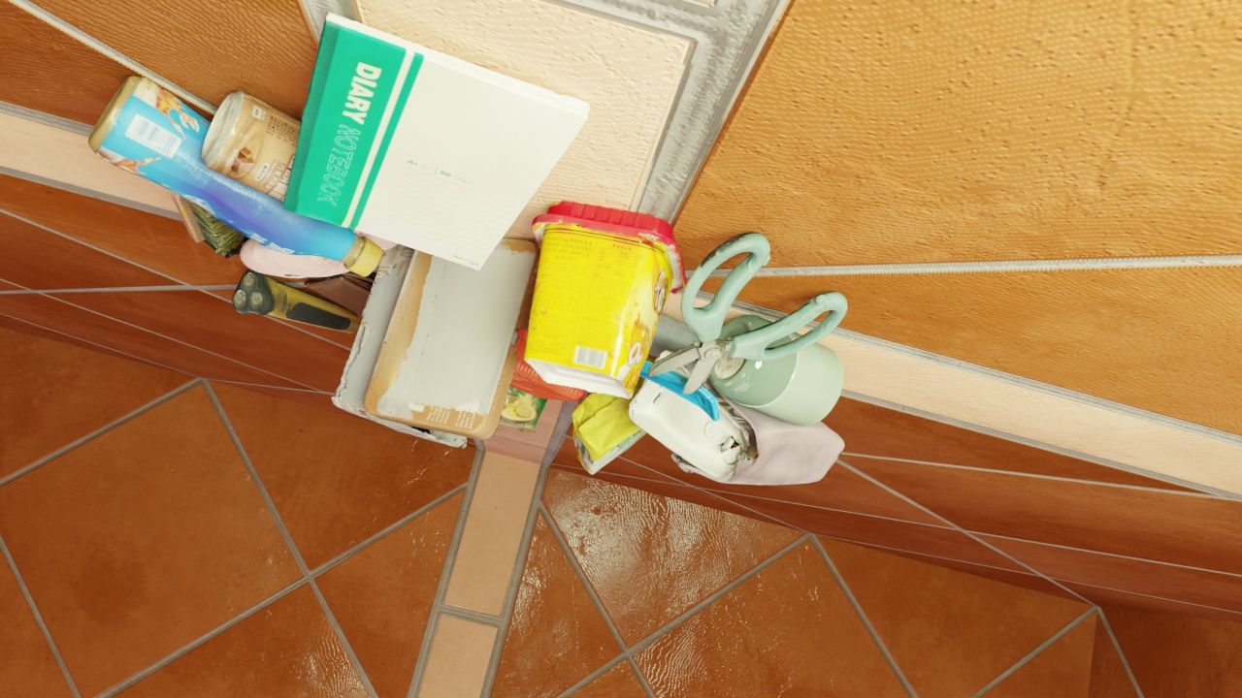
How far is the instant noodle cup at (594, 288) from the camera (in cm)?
68.8
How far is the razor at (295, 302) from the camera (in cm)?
117.7
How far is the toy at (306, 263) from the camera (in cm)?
82.1
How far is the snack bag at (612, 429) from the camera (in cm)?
107.7
